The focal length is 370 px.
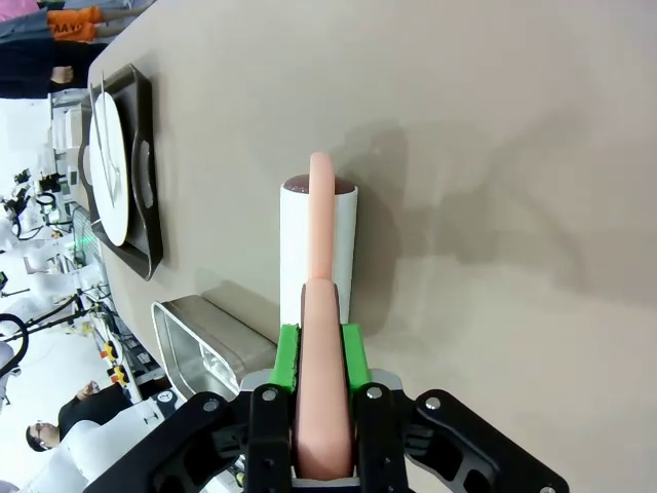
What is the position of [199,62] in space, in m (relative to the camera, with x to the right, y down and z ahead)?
(-0.124, -0.183, 0.310)

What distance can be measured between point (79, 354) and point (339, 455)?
153.89 inches

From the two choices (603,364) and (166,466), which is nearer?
(166,466)

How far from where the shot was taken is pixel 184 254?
42.3cm

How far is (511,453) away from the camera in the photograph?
0.287 feet

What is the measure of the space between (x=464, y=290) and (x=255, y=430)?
0.134 m

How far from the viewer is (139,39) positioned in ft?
1.320

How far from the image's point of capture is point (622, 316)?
13.3 centimetres

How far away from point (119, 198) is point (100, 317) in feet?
5.637

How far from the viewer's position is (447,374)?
21.0 centimetres

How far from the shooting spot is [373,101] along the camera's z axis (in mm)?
200

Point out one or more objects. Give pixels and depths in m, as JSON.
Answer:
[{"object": "pan", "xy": [198, 336], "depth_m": 0.317}]

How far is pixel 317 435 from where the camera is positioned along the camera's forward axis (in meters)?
0.109

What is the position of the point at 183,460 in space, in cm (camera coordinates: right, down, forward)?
(-4.4, 6.3, 9.5)

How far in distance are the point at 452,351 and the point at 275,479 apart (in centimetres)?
14.8

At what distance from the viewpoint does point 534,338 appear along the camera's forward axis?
168mm

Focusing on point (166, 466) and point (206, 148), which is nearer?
point (166, 466)
